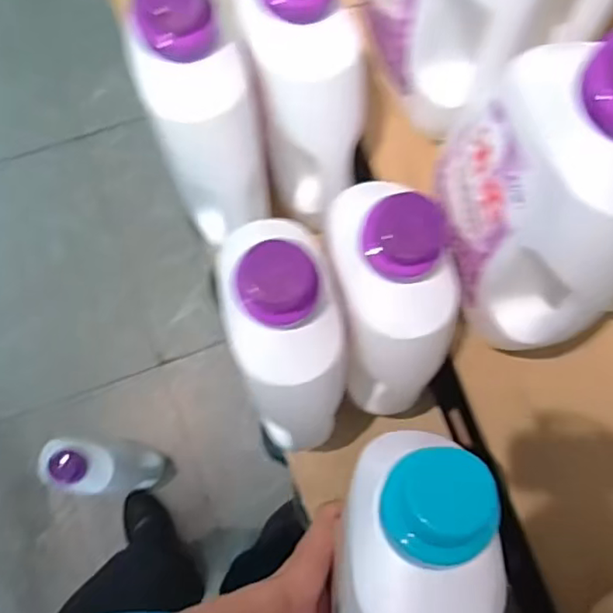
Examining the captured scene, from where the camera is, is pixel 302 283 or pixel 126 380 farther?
pixel 126 380

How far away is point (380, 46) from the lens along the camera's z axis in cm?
65.0

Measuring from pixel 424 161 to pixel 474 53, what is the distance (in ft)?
0.45

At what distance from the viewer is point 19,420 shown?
4.670 ft

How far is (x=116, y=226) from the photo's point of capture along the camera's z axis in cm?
151.9

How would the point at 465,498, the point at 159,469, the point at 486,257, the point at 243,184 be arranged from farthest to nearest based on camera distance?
the point at 159,469 > the point at 243,184 > the point at 486,257 > the point at 465,498

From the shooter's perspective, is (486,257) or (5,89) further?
(5,89)

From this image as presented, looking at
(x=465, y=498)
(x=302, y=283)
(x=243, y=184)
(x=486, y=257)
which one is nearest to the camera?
(x=465, y=498)

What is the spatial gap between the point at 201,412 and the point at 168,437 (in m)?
0.10

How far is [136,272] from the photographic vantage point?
151.5cm

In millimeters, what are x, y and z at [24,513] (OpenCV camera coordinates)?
(-647, 476, 1391)

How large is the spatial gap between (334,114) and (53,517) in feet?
3.94

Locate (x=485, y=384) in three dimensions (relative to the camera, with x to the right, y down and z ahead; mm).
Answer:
(191, 83, 635)

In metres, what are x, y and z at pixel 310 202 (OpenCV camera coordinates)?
(0.005, -0.118, 0.705)

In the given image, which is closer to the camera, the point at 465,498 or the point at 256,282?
the point at 465,498

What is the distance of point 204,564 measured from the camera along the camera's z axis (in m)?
1.34

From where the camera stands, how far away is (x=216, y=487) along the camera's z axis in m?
1.43

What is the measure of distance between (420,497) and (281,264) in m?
0.20

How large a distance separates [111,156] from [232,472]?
2.679 feet

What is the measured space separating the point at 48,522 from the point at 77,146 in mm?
889

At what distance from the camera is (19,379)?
4.753ft

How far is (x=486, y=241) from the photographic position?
516mm

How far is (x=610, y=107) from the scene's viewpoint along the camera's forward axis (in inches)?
14.74
